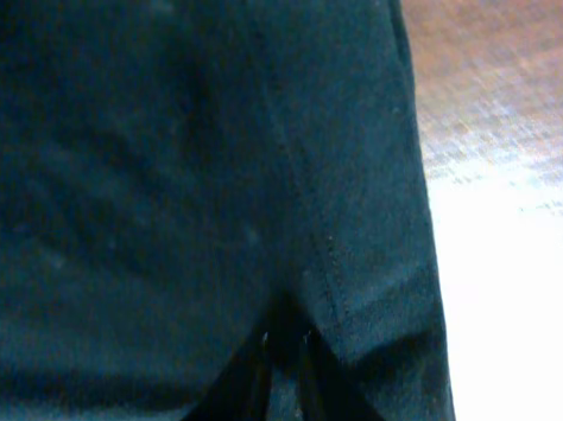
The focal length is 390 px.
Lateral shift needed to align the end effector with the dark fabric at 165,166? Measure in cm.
2.6 cm to the left, approximately.
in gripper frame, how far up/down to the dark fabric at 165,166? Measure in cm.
It's 4.5 cm up.
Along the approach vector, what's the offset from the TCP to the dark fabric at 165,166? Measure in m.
0.010 m in the pointing direction.
